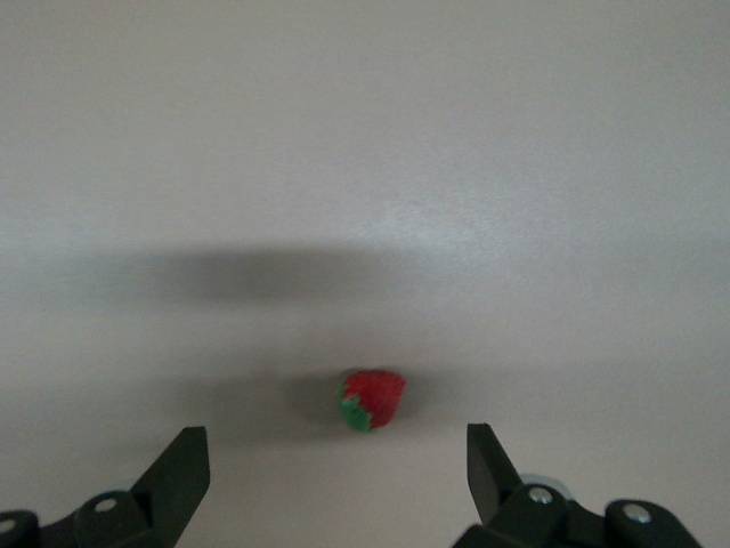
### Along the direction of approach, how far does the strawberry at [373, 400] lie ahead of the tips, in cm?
approximately 5.4 cm

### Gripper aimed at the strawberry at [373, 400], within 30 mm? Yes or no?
yes

